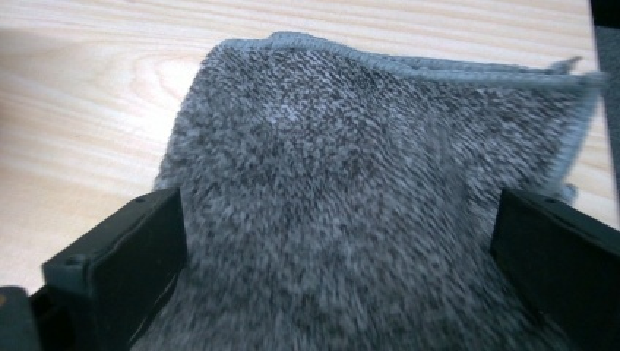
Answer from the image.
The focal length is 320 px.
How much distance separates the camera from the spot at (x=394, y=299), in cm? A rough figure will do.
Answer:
It's roughly 9 centimetres from the lens.
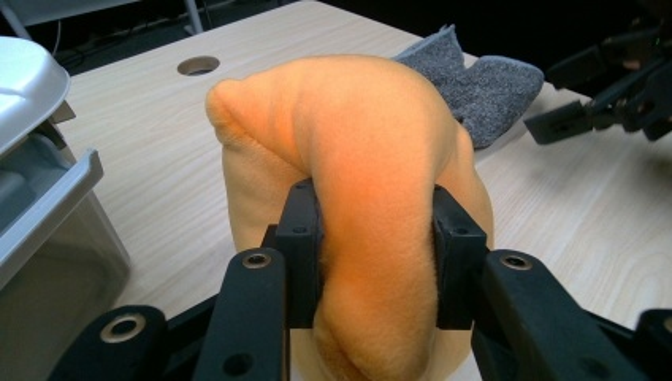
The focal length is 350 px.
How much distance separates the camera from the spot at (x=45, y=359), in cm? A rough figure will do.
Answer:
It's roughly 16 centimetres from the lens.
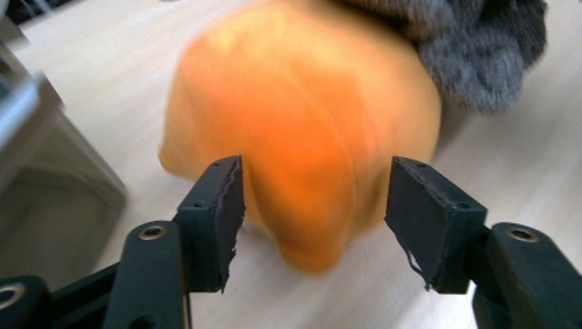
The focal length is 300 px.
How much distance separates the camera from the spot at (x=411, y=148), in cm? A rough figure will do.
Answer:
It's roughly 13 centimetres from the lens.
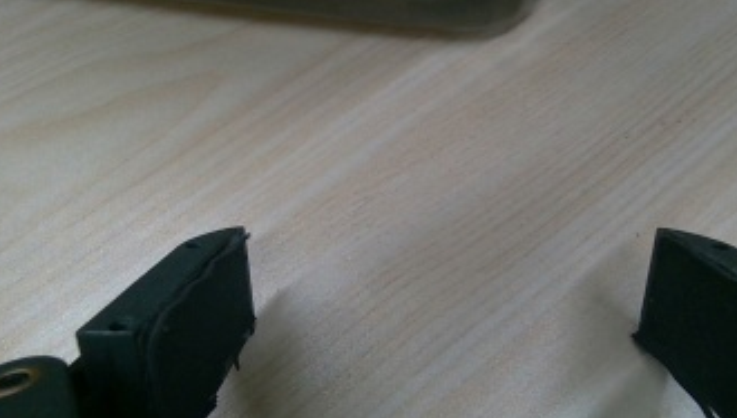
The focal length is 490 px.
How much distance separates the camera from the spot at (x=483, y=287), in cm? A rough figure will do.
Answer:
It's roughly 10 centimetres from the lens.
